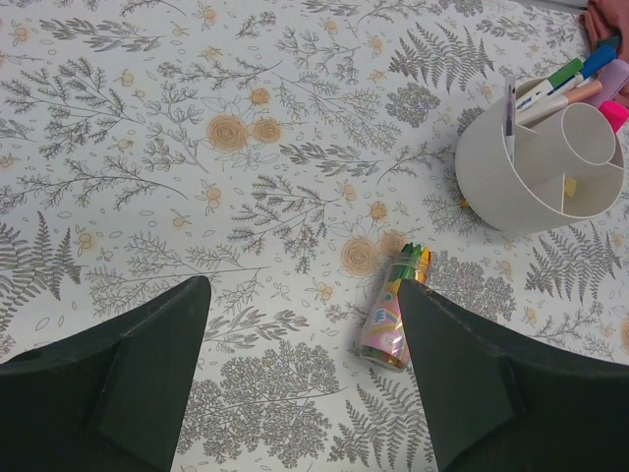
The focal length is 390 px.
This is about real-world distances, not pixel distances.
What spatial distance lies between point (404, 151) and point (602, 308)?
30.9 centimetres

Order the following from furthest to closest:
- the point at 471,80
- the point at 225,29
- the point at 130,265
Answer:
the point at 471,80 → the point at 225,29 → the point at 130,265

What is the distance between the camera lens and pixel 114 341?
0.275 ft

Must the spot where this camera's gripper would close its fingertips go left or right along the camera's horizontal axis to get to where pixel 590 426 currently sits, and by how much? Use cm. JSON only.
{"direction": "right", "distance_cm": 4.1}

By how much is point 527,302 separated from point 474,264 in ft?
0.257

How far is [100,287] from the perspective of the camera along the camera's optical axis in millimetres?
326

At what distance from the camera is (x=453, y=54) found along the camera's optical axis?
0.487 metres

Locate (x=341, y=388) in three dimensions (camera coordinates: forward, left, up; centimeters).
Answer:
(36.0, -3.2, -14.0)

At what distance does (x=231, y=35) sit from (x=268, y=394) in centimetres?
36.6

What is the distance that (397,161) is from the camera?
16.90 inches

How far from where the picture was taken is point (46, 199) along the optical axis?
1.085 feet

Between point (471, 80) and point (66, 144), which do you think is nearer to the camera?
point (66, 144)

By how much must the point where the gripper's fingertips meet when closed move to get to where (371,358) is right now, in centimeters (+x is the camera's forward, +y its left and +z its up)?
(19.0, -5.9, -8.7)

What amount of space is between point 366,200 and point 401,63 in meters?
0.185

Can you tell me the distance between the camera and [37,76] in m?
0.351

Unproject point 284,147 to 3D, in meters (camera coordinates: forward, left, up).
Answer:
(0.398, 0.023, 0.095)

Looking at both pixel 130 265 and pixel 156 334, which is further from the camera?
pixel 130 265

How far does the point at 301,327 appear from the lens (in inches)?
14.28

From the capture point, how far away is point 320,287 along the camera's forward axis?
1.233 ft

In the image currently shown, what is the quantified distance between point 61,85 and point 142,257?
0.591ft

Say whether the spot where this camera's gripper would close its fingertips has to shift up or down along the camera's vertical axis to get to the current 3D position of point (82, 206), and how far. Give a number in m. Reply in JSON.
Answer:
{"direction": "up", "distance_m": 0.047}

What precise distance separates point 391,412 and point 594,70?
0.384m

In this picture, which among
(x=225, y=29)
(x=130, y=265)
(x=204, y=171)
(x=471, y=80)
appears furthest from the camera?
(x=471, y=80)

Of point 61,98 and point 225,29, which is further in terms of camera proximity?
point 225,29

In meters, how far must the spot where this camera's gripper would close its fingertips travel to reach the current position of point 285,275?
0.221

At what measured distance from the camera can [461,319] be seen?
0.100 m

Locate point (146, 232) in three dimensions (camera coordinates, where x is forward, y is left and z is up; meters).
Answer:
(0.346, 0.144, 0.006)
